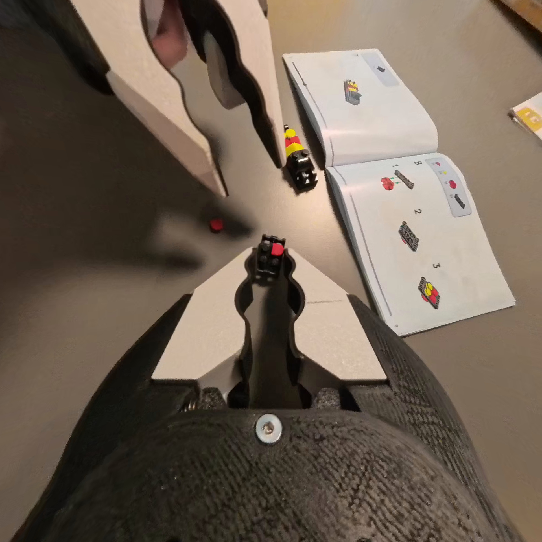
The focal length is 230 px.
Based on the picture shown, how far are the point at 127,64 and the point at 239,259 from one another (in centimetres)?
9.0

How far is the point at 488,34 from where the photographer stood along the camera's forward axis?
26.0 cm

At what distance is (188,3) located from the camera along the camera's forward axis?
0.348ft

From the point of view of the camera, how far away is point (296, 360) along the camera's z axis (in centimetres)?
7.1

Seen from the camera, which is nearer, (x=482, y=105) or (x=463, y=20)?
(x=482, y=105)

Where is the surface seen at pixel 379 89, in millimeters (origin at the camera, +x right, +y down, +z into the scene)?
(98, -163, 205)

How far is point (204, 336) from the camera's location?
77 millimetres

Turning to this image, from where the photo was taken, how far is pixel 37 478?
110 millimetres

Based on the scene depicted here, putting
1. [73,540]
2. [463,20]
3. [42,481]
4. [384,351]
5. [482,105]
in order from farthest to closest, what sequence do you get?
1. [463,20]
2. [482,105]
3. [42,481]
4. [384,351]
5. [73,540]

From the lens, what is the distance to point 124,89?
0.302ft

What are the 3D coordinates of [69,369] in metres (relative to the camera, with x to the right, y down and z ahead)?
(-0.111, 0.054, 0.125)

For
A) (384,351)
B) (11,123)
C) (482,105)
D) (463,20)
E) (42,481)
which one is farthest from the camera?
(463,20)

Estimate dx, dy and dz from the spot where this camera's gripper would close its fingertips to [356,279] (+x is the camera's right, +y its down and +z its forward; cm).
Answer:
(6.0, 1.9, 0.5)

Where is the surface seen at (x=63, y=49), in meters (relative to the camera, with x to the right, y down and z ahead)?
(-0.080, -0.086, 0.088)

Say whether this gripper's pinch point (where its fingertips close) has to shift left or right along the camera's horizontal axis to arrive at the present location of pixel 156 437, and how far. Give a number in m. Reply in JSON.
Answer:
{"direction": "left", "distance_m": 0.024}

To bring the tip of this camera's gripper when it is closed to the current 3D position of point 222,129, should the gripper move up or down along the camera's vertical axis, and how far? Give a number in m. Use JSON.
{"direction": "up", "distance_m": 0.101}

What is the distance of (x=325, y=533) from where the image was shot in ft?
0.123

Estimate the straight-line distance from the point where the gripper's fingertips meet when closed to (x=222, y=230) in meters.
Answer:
0.037

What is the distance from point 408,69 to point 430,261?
0.681 ft

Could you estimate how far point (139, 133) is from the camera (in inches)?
6.89

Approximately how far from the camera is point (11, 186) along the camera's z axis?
152 millimetres

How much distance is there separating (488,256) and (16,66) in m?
0.396

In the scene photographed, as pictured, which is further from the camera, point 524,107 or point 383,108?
point 524,107

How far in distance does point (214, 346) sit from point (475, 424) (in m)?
0.170

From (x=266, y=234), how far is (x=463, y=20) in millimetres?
362

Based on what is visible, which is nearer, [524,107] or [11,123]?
[11,123]

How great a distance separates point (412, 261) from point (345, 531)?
0.161 m
